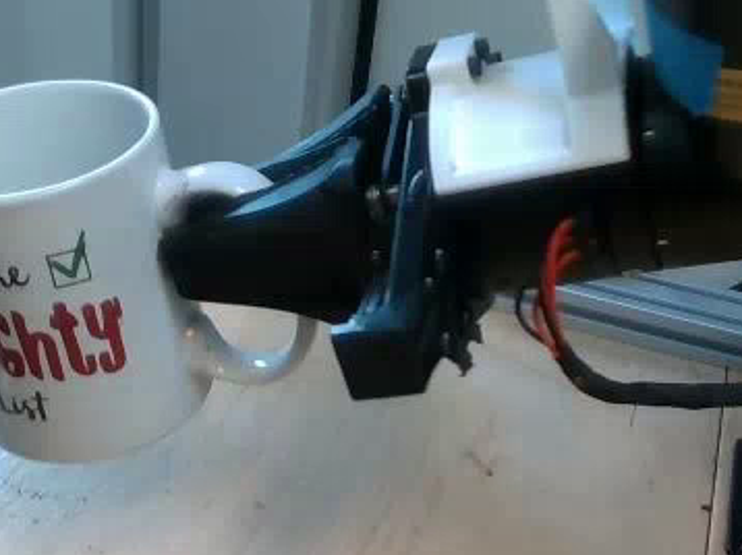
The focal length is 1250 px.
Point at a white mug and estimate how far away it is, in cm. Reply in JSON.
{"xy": [36, 193], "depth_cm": 33.6}
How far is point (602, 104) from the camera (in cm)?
31.7
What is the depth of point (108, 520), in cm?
45.4
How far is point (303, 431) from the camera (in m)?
0.508
